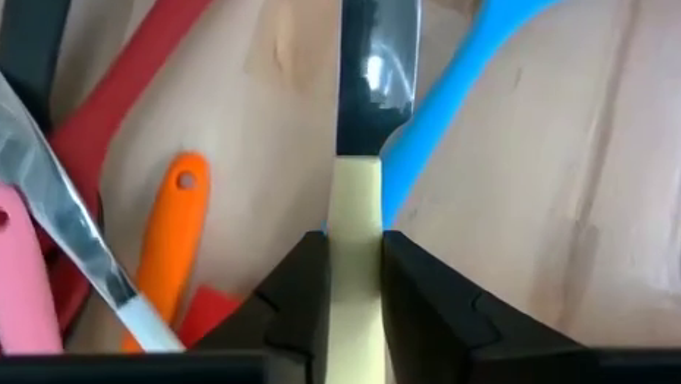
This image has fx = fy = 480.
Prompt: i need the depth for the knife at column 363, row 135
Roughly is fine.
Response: 11 cm

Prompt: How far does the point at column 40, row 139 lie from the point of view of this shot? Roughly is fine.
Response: 14 cm

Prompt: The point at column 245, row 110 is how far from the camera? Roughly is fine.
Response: 17 cm

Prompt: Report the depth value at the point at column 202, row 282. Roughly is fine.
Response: 17 cm

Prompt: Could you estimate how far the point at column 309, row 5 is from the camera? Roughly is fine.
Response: 17 cm

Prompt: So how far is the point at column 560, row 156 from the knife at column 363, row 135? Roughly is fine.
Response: 12 cm

